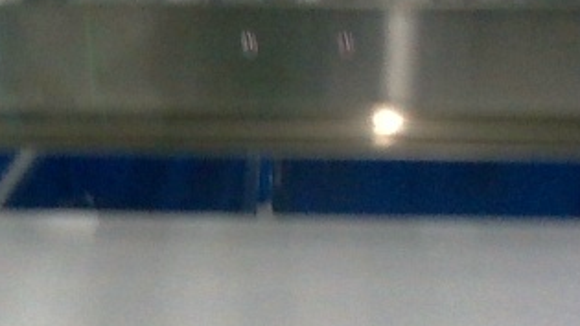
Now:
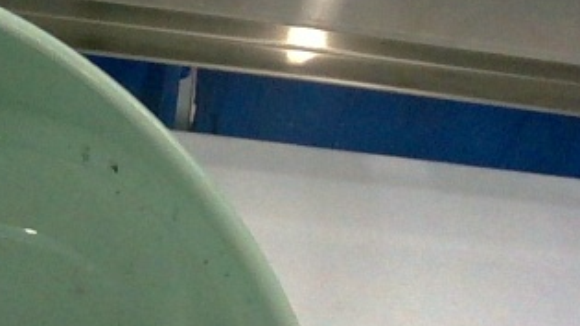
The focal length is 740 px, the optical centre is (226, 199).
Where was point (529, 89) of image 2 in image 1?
[547, 141]
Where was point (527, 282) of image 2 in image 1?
out of view
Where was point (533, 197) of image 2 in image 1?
[579, 246]
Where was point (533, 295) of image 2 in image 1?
out of view
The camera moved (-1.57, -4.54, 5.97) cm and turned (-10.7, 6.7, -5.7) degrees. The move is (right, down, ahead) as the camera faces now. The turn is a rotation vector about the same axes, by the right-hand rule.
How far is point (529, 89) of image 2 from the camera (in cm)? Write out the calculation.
In image 1: (547, 141)
Lens distortion: small
With the camera's turn undone = (547, 141) rotated by (10.7, -6.7, 5.7) degrees = (467, 32)
Disparity in x = 467 - 529 = -62 px
Pixels from centre = 467 - 226 = 241 px
Depth = (focal length * move right - pixels from centre * move ahead) / disparity = (740 * (-1.57) - 241 * 5.97) / (-62) = (-1161.8 - 1438.77) / (-62) = -2600.57 / (-62) = 41.9 cm
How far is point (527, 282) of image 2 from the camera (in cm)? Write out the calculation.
In image 1: out of view, so can't triangulate
Depth ≈ 45.2 cm
